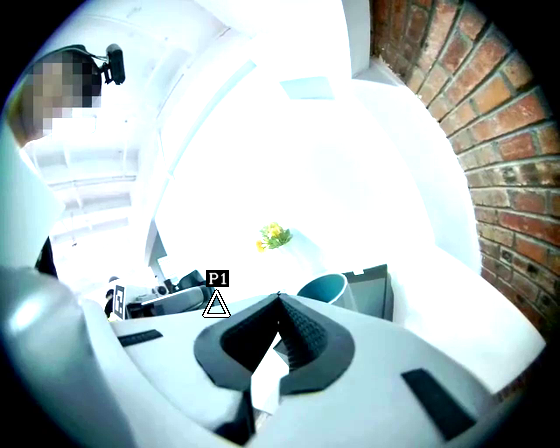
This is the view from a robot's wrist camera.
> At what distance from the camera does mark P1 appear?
roughly 114.1 centimetres
